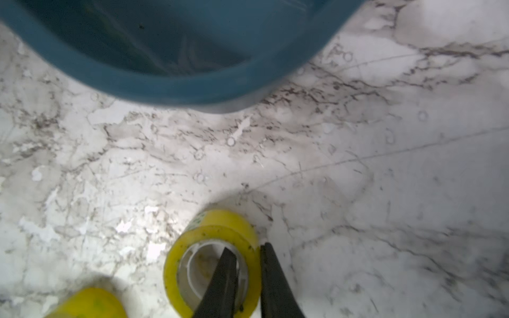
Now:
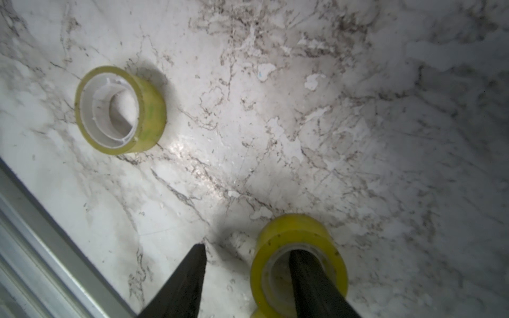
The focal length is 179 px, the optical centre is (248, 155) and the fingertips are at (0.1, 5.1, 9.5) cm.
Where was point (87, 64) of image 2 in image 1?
out of view
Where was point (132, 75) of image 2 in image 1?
out of view
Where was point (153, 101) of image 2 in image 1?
out of view
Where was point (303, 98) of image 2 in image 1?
[36, 190]
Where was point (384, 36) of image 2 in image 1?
[70, 119]
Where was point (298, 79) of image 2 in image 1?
[26, 178]
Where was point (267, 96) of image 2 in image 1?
[8, 203]
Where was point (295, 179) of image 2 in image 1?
[61, 256]
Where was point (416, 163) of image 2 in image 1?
[139, 193]
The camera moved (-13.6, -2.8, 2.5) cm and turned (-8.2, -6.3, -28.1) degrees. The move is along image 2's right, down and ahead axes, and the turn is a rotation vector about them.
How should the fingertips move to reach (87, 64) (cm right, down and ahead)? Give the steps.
Same point in image 1: out of view, so can't triangulate
Estimated depth ≈ 11.2 cm
Right of the camera ≈ -10.2 cm
Down from the camera ≈ -5.3 cm
Offset = (right, down, depth) - fingertips = (-10.2, -5.3, 11.2) - (0.1, 5.1, 9.5) = (-10.3, -10.4, 1.7) cm
Is that point where the fingertips would close? no
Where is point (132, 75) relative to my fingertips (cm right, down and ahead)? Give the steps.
Same point in image 1: out of view, so can't triangulate
Estimated depth ≈ 9.1 cm
Right of the camera ≈ -5.9 cm
Down from the camera ≈ -3.8 cm
Offset = (right, down, depth) - fingertips = (-5.9, -3.8, 9.1) - (0.1, 5.1, 9.5) = (-6.0, -8.9, -0.4) cm
Is that point where the fingertips would close? no
